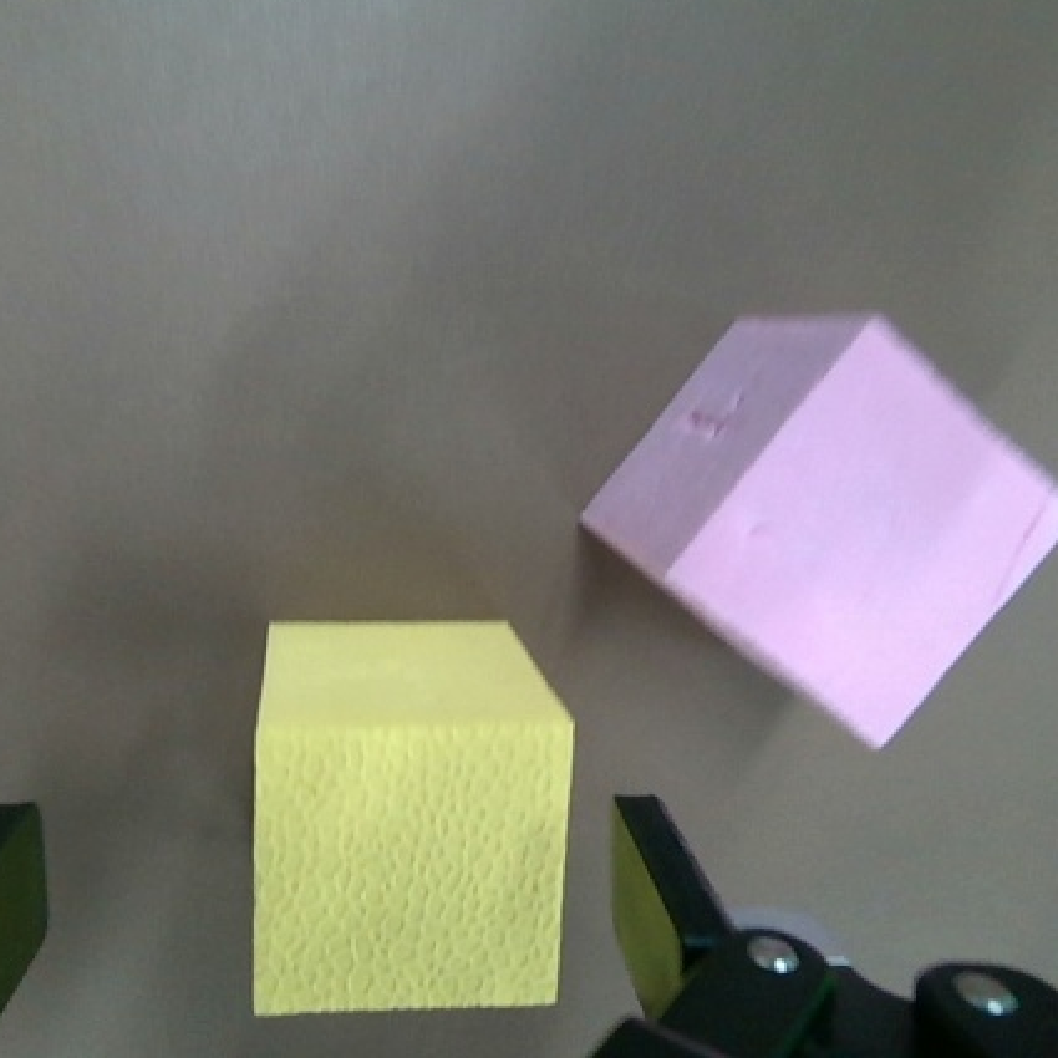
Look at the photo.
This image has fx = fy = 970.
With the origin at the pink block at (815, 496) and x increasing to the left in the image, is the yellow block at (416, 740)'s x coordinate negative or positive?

positive

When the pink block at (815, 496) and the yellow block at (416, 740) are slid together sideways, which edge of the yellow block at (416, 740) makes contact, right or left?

right

